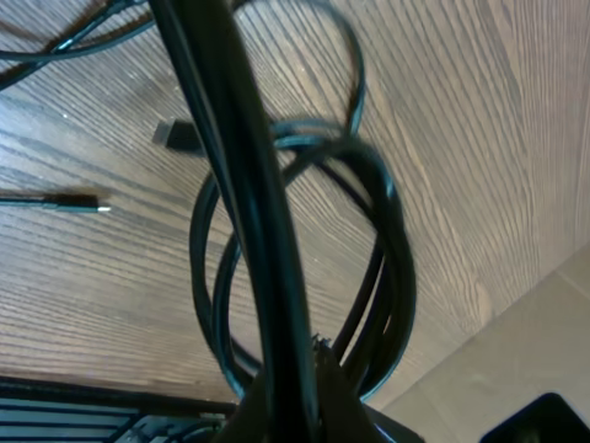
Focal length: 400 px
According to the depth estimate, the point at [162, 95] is 23.4 cm from the camera.
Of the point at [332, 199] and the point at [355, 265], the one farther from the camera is the point at [355, 265].
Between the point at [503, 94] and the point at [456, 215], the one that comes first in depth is the point at [503, 94].
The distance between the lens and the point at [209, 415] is 46.7 cm.
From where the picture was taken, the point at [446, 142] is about 38.4 cm away.
